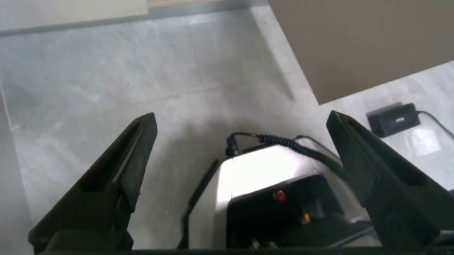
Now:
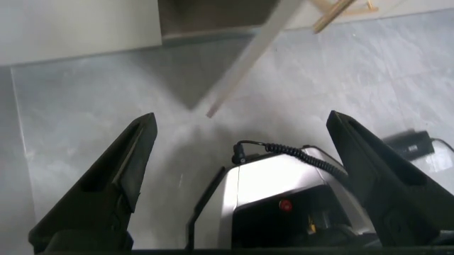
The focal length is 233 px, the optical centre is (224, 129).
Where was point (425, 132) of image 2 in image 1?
[412, 104]
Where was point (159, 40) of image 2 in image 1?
[146, 9]
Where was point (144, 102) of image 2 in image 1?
[133, 76]
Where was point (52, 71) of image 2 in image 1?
[35, 43]
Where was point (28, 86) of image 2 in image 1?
[10, 58]
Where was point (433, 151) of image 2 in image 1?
[419, 123]
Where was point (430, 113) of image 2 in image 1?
[418, 88]
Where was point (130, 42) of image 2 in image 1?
[115, 9]
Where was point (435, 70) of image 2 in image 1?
hidden
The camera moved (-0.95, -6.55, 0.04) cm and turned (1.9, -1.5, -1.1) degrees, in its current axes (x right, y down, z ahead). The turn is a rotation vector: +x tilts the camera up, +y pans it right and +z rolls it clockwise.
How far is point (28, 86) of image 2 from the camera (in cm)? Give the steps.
Match in image 1: (10, 58)
Lens distortion: small
Corrected for the turn = (10, 58) rotated by (-1.9, 1.5, 1.1) degrees = (24, 64)
Shift in y = 64 - 86 = -22 px
Pixels from centre = 64 - 129 = -65 px
Depth = (focal length * move down - pixels from centre * move ahead) / shift = (233 * (-6.55) - (-65) * 0.04) / (-22) = (-1526.15 - (-2.6)) / (-22) = -1523.55 / (-22) = 69.3 cm
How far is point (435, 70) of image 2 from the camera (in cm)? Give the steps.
Match in image 1: hidden, so can't triangulate
Depth: about 104.9 cm
